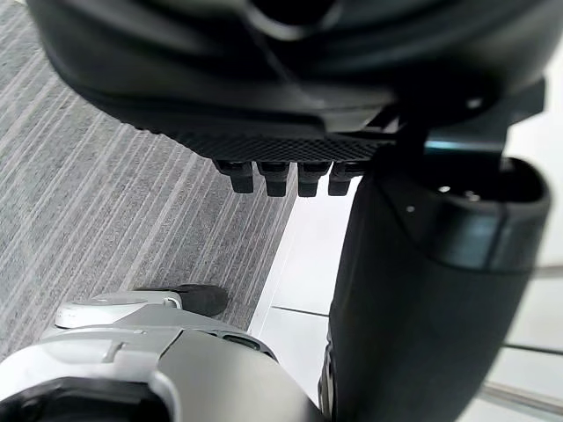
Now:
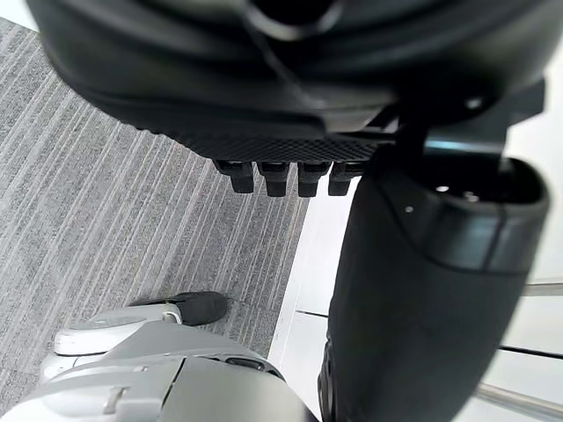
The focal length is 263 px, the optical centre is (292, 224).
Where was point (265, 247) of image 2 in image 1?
[247, 242]
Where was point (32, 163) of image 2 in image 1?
[13, 136]
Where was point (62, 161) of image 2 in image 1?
[45, 137]
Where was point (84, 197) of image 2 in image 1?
[65, 175]
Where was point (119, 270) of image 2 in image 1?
[93, 252]
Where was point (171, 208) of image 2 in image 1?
[154, 195]
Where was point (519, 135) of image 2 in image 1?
hidden
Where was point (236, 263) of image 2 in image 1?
[216, 255]
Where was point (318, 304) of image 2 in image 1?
[292, 299]
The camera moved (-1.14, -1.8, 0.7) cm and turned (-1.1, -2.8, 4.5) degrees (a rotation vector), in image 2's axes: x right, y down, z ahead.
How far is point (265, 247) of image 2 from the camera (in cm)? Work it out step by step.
Same point in image 1: (247, 242)
Lens distortion: small
Corrected for the turn = (247, 242) rotated by (1.1, 2.8, -4.5) degrees = (262, 240)
Shift in y = 240 - 247 = -7 px, too small to triangulate
Estimated depth ≈ 65.6 cm
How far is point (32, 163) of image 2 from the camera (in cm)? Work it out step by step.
Same point in image 1: (13, 136)
Lens distortion: small
Corrected for the turn = (13, 136) rotated by (1.1, 2.8, -4.5) degrees = (32, 156)
Shift in y = 156 - 163 = -7 px, too small to triangulate
Estimated depth ≈ 52.3 cm
